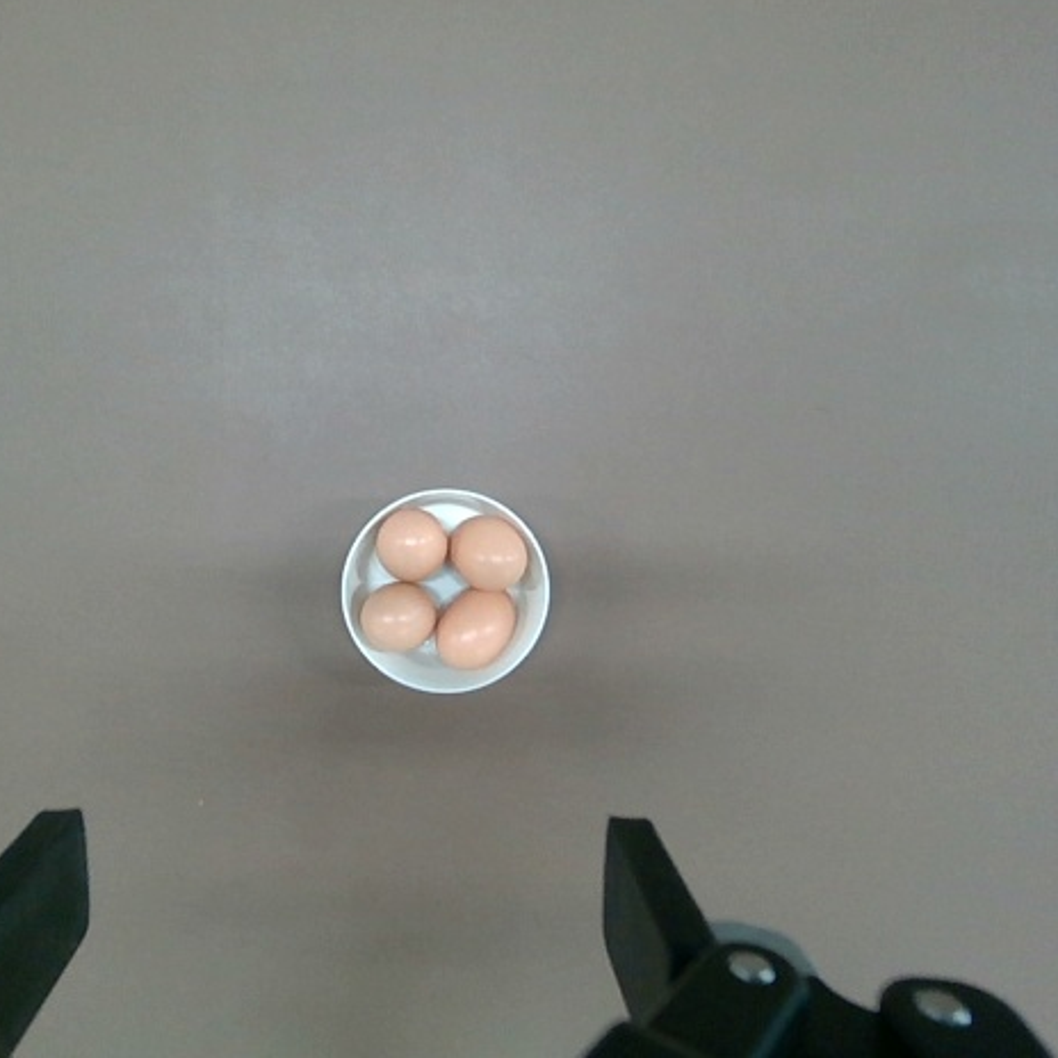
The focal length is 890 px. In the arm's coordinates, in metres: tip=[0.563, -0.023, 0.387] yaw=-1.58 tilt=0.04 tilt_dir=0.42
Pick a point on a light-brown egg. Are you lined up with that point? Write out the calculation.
Light-brown egg: pixel (409, 539)
Spot straight below the gripper: (396, 570)
Gap right in the picture ≈ 0.008 m
Gap up in the picture ≈ 0.018 m
Picture right, in the arm's axes = (cos(yaw), sin(yaw)) = (cos(-1.58), sin(-1.58)) = (-0.009, -1.000)
Picture up, in the arm's axes = (-sin(yaw), cos(yaw)) = (1.000, -0.009)
Move = gap right * picture right + gap up * picture up = 0.008 * (-0.009, -1.000) + 0.018 * (1.000, -0.009) = (0.018, -0.008) m
Goal = tip + move = (0.563, -0.023) + (0.018, -0.008) = (0.581, -0.031) m
Distance to move = sqrt(0.018^2 + (-0.008)^2) = 0.01970 m
Lined up (within 0.02 m)? 0.01970 < 0.02, so yes
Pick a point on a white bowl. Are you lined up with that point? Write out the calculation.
White bowl: pixel (418, 669)
Spot straight below the gripper: (396, 570)
Gap right in the picture ≈ 0.012 m
Gap up in the picture ≈ -0.060 m
Picture right, in the arm's axes = (cos(yaw), sin(yaw)) = (cos(-1.58), sin(-1.58)) = (-0.009, -1.000)
Picture up, in the arm's axes = (-sin(yaw), cos(yaw)) = (1.000, -0.009)
Move = gap right * picture right + gap up * picture up = 0.012 * (-0.009, -1.000) + (-0.060) * (1.000, -0.009) = (-0.060, -0.011) m
Goal = tip + move = (0.563, -0.023) + (-0.060, -0.011) = (0.503, -0.034) m
Distance to move = sqrt((-0.060)^2 + (-0.011)^2) = 0.061 m
Lined up (within 0.02 m)? 0.061 >= 0.02, so no
